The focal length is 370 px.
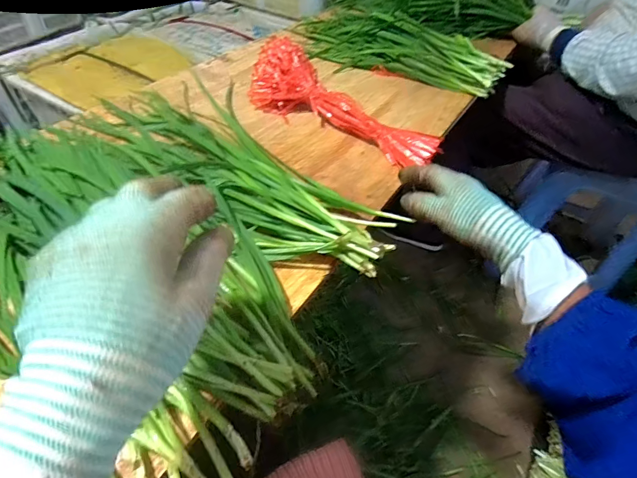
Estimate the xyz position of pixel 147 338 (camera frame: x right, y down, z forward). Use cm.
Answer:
(-7.0, 4.1, 15.4)

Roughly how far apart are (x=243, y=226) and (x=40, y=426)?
27.9 centimetres

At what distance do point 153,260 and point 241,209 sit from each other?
0.823 ft

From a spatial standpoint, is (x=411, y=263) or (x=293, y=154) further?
(x=411, y=263)

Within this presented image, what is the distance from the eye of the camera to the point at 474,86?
2.296 ft

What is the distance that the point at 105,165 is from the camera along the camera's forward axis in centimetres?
44.8

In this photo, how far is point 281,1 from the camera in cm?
161.8

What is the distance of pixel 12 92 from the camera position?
121.2 centimetres

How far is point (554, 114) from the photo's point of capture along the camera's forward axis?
2.798ft

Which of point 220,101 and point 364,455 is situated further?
point 364,455

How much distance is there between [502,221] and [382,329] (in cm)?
77.1

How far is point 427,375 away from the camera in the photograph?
1.007 metres

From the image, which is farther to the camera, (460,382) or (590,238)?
(590,238)

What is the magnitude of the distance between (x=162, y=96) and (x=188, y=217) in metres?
0.502

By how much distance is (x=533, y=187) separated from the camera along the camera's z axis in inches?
46.26

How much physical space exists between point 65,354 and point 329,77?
668 mm

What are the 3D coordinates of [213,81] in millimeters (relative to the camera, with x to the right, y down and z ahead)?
(-181, -272, 648)

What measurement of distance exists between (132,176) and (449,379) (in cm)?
91.5

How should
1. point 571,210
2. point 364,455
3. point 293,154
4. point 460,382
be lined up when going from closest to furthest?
1. point 293,154
2. point 364,455
3. point 460,382
4. point 571,210

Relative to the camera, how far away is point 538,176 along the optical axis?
1142 millimetres

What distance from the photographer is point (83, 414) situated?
13.8 cm

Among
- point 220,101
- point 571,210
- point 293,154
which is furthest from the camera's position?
point 571,210

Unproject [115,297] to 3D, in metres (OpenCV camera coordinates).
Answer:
(-0.083, 0.024, 0.153)
